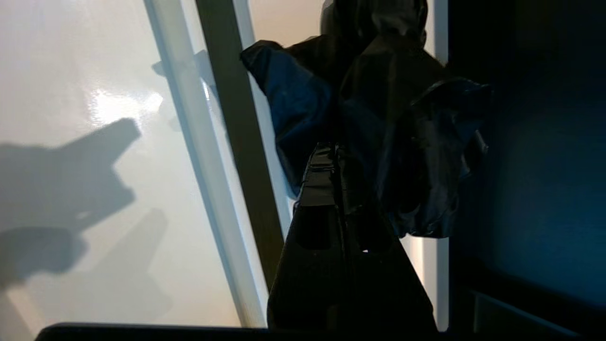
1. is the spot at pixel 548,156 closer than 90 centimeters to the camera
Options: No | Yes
Yes
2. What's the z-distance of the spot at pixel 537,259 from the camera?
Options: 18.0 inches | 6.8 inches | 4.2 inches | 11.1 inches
18.0 inches
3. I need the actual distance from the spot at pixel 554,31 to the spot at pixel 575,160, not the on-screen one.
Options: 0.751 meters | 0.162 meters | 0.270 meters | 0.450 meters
0.162 meters
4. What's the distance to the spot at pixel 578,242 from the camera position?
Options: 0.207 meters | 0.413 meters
0.413 meters
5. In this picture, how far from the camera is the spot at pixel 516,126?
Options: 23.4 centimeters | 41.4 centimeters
41.4 centimeters
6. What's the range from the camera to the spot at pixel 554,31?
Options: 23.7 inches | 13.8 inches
13.8 inches
